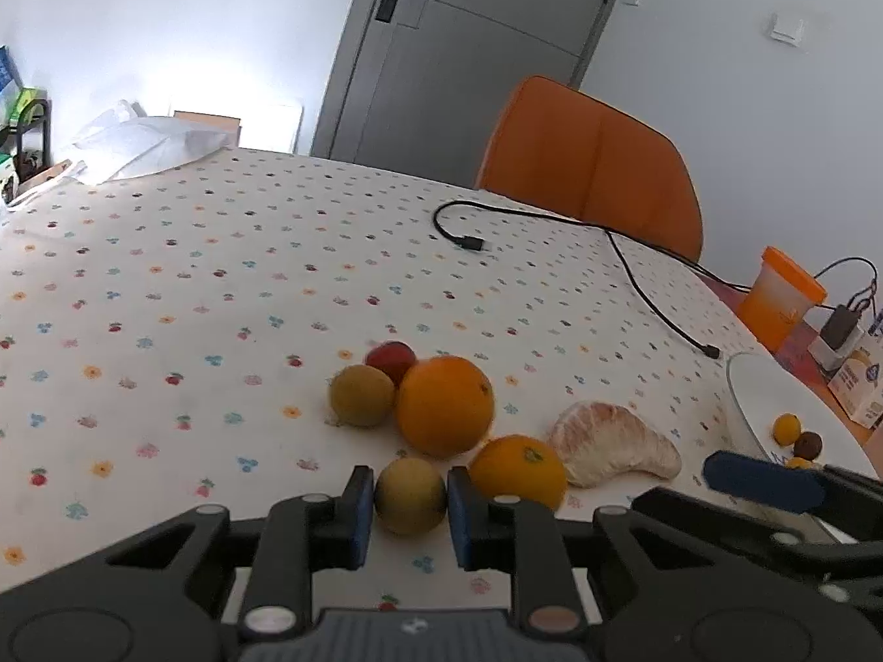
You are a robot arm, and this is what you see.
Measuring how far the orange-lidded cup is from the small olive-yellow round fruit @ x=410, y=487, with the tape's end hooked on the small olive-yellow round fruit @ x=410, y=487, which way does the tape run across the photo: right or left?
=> Right.
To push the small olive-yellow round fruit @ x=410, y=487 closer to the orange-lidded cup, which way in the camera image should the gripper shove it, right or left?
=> Right.
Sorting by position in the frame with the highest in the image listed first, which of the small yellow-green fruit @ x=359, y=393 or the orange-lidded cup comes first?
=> The orange-lidded cup.
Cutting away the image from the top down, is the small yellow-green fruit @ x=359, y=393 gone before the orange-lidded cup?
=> No.
